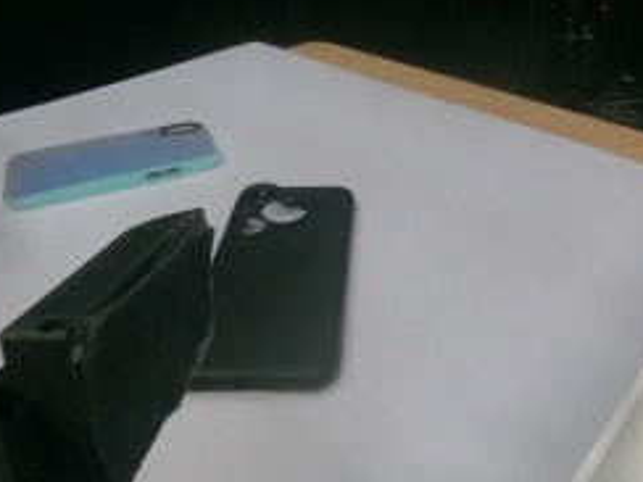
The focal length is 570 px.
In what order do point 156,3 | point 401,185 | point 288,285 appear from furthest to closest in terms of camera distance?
point 156,3, point 401,185, point 288,285

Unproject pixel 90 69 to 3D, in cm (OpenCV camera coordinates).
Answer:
(-47.5, -35.8, 123.6)

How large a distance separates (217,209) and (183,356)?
315 mm

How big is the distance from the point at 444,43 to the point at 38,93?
1.01 meters

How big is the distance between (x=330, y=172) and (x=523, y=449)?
0.823ft

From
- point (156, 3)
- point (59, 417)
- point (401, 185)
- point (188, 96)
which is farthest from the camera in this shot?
point (156, 3)

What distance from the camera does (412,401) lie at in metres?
0.25

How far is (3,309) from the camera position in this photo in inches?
13.03

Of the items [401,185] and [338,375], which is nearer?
[338,375]

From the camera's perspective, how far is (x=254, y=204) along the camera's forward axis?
377 millimetres

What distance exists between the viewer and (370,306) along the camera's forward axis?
30.5 centimetres

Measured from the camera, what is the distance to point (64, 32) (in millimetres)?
1166

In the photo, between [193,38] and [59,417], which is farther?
[193,38]

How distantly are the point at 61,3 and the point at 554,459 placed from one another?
121.8cm

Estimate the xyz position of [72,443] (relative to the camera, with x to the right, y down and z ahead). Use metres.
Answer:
(-0.027, 0.022, 0.068)

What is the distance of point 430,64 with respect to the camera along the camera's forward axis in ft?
5.28

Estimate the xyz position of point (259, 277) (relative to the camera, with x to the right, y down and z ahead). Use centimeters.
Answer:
(-3.2, 1.9, 31.7)

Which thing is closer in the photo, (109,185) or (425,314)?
(425,314)

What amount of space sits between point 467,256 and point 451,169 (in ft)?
0.34

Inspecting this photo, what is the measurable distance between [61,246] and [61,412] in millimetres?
336

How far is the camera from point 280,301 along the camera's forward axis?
0.983ft

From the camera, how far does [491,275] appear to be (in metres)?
0.32

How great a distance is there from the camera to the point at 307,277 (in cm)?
31.3
